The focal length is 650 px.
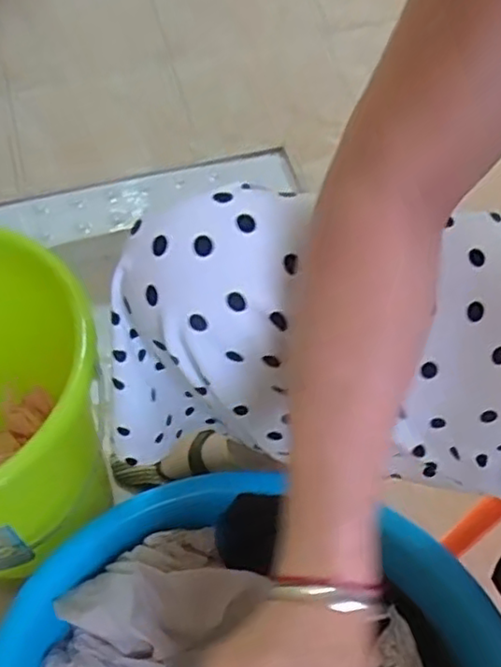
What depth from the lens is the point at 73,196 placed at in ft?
3.76

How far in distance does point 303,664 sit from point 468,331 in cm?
23.5

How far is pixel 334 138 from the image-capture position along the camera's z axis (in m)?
1.27

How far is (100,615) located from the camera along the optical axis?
535mm

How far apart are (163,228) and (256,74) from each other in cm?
95.1

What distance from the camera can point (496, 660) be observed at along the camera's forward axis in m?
0.51

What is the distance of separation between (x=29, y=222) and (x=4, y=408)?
1.383ft

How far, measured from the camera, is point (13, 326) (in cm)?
77.3

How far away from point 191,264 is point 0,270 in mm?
398

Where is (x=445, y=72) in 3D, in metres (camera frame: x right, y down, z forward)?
(0.078, -0.099, 0.307)

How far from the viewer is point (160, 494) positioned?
62.6cm

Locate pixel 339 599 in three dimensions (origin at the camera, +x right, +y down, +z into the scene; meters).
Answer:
(0.047, 0.137, 0.313)

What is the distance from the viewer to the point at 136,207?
114.2 centimetres

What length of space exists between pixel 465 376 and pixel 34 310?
1.719ft

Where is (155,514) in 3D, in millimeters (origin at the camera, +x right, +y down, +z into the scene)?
(-96, 183, 624)

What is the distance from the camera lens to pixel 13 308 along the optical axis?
0.76m

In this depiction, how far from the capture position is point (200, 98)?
3.958ft
